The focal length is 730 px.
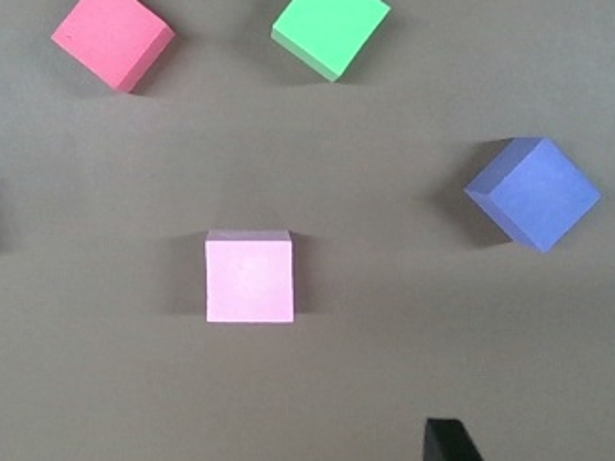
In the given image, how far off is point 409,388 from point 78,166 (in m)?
0.323

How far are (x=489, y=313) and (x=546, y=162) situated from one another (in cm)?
13.9

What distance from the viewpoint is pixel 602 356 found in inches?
24.42

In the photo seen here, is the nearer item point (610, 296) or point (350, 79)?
point (350, 79)

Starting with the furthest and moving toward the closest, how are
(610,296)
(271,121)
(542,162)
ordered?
(610,296)
(271,121)
(542,162)

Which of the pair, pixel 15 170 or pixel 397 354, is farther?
pixel 397 354

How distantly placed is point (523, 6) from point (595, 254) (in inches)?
8.18

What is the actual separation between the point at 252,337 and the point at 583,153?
0.998 ft

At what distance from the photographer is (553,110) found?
0.590 m

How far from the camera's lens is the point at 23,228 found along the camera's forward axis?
571 mm

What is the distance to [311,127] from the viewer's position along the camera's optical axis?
57.8 cm

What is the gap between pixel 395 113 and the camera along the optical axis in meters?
0.581

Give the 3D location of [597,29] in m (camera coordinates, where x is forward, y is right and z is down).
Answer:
(0.584, 0.229, -0.160)

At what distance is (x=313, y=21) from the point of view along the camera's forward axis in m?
0.506

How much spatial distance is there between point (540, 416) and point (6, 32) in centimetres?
53.2

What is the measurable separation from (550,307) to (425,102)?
0.195 meters

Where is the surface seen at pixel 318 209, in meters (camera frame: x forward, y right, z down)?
(0.587, 0.008, -0.017)

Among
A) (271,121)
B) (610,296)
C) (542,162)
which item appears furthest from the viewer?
(610,296)

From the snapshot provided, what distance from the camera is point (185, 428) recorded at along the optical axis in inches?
23.74

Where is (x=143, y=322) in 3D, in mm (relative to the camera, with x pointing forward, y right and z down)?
(589, -133, 74)

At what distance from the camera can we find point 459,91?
0.583 meters

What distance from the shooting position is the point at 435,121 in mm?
584
